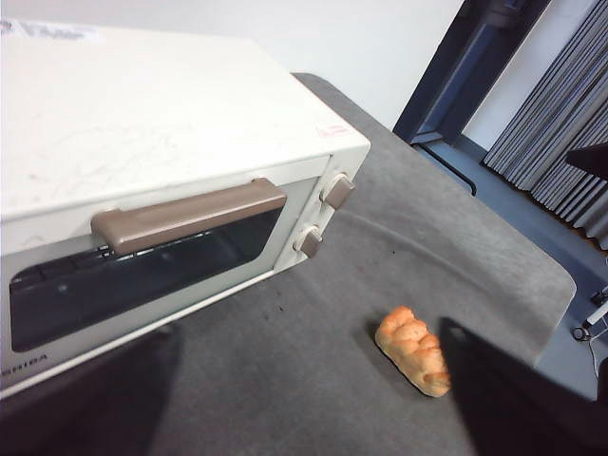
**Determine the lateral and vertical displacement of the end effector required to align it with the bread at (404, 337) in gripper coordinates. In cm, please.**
It's 10.5 cm right and 21.8 cm down in the gripper's frame.

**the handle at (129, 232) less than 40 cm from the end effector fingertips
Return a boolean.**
True

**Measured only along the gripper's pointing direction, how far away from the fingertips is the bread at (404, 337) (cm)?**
31.2 cm ahead.

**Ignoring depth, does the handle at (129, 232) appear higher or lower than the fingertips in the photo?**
In the photo, the handle at (129, 232) appears higher than the fingertips.

